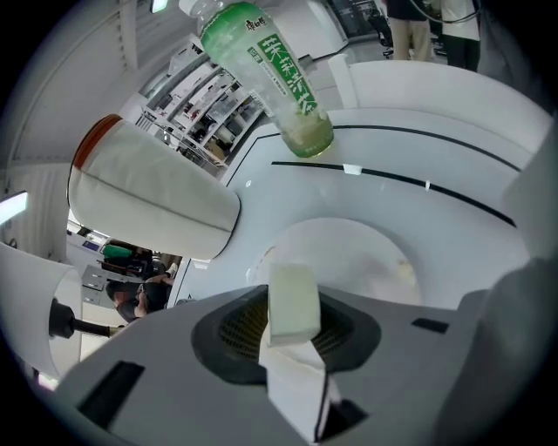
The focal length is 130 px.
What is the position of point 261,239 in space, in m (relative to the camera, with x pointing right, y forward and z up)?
(-0.024, 0.161, -0.022)

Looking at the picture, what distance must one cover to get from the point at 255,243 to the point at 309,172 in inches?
4.43

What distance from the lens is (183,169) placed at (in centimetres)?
13.2

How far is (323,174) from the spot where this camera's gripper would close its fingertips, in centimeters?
12.0

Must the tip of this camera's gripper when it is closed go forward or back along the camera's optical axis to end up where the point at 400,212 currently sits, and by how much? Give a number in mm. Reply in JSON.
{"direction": "back", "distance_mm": 20}

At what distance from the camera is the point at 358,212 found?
0.362 ft

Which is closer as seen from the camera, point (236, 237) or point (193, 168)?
point (193, 168)

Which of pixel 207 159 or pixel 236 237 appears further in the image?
pixel 207 159

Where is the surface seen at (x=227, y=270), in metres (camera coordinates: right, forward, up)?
(-0.077, 0.177, -0.070)

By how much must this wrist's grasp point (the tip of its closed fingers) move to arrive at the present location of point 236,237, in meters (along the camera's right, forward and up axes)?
(-0.073, 0.078, 0.031)

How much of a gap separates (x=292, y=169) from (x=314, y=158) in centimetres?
3.3

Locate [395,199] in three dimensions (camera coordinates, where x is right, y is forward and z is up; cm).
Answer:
(10.1, 9.4, 2.0)

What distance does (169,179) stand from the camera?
11.6 centimetres

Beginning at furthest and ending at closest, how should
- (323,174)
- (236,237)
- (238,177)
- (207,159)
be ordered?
(207,159) → (238,177) → (236,237) → (323,174)

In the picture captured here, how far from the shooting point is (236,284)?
161 millimetres

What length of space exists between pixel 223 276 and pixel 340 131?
0.870 ft

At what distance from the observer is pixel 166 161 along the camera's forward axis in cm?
11.3

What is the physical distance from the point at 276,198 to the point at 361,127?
0.484 ft

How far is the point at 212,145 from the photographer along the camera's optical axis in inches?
86.51

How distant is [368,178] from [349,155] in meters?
0.038

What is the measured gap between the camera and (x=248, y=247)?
17.0 centimetres

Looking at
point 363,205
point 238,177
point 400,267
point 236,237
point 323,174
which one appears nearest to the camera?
point 400,267

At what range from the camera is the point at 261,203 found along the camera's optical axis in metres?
0.183

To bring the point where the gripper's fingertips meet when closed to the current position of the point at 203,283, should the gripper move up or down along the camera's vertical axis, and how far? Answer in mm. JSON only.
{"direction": "down", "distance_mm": 55}

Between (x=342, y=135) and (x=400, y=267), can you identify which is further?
(x=342, y=135)

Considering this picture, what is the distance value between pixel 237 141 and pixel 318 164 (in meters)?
2.897

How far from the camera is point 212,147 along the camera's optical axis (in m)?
2.214
